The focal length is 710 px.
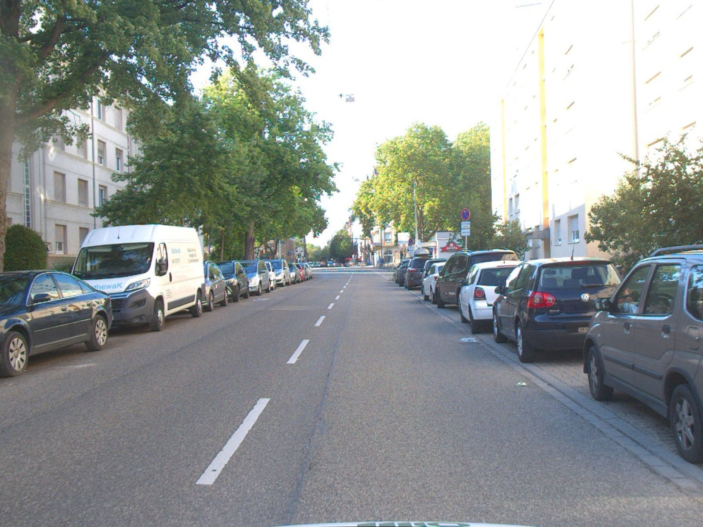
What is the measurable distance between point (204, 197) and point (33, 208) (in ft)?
33.8

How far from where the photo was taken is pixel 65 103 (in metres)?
21.2

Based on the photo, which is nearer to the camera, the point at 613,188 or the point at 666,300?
the point at 666,300

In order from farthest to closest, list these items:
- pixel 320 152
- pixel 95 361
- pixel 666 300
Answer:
pixel 320 152
pixel 95 361
pixel 666 300

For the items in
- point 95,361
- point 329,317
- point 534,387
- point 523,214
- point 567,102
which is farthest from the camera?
point 523,214

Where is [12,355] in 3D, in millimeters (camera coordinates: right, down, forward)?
(-4708, 1225, 10022)

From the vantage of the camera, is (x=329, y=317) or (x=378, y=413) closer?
(x=378, y=413)

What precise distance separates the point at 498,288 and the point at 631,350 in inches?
238

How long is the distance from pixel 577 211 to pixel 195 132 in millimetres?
19683

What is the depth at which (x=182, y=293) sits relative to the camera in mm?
18491

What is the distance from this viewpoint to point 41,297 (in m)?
10.8

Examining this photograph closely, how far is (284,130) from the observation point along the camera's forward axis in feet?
197

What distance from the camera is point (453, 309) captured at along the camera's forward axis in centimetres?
2120

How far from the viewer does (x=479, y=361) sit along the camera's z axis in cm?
1061

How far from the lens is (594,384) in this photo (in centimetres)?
787

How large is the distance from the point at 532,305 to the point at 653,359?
426 centimetres

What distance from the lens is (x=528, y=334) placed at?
10357 millimetres

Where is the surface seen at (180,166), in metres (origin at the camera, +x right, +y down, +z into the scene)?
(-8.69, -4.69, 36.36)

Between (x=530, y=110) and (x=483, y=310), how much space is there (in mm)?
36171

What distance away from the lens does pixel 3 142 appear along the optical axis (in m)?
19.9

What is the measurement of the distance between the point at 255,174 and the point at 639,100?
1018 inches

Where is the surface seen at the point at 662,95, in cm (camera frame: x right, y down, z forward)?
(1323, -682, 2973)

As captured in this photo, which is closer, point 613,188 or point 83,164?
point 613,188
